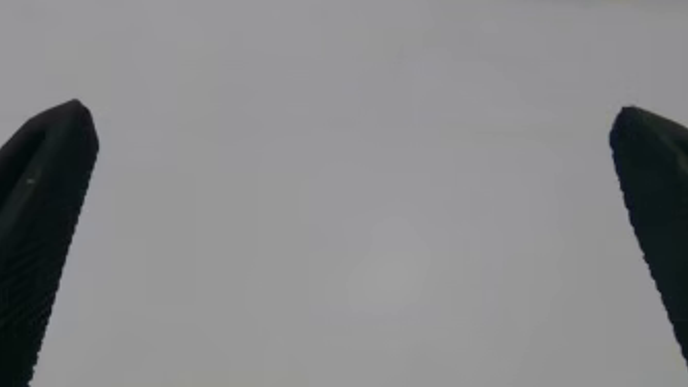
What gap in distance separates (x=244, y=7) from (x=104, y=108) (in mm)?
119

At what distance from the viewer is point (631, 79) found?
0.39 m

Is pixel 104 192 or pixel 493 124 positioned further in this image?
pixel 493 124

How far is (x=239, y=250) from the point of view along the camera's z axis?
284 millimetres

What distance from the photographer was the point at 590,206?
12.70 inches

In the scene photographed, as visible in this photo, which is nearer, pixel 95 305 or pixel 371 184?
pixel 95 305

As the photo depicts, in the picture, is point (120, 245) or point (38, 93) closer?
point (120, 245)

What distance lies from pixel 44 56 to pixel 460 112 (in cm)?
23.0

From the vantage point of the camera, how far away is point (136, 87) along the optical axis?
1.140 feet

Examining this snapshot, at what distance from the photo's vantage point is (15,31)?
1.210ft

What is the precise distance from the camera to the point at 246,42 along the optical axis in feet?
1.26

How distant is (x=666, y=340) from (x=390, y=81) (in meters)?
0.18

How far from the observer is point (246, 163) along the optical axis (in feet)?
1.04

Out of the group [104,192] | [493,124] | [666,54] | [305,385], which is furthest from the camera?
[666,54]

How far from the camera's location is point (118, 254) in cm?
27.6

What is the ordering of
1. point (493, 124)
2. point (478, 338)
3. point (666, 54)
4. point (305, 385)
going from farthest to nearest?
point (666, 54) → point (493, 124) → point (478, 338) → point (305, 385)

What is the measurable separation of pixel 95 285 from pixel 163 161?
73 mm

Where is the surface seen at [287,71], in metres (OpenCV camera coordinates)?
(-0.032, -0.069, 0.370)

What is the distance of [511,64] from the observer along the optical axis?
392 mm

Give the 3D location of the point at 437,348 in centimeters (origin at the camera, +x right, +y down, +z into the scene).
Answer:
(3.5, 5.9, 26.3)

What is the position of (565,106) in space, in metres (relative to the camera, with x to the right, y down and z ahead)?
(0.121, -0.048, 0.371)

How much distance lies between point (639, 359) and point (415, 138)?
14.1cm

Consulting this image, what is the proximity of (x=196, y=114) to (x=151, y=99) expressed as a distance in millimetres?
27
